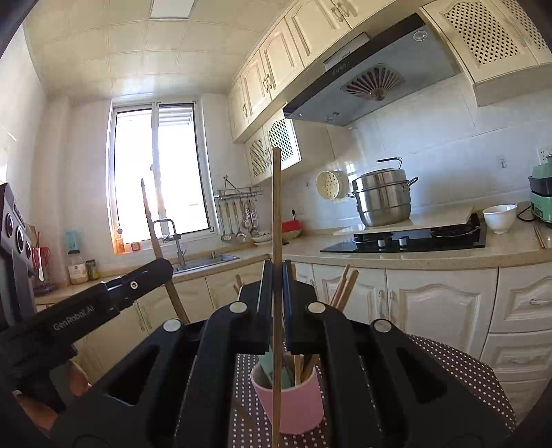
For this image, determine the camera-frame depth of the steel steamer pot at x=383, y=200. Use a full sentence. The z-distance from the camera to the steel steamer pot at x=383, y=200 is 846 mm.
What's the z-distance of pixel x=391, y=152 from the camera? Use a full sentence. Pixel x=391, y=152 is at a depth of 1093 mm.
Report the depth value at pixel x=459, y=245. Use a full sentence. From the lens, pixel x=459, y=245 is about 496 mm away.
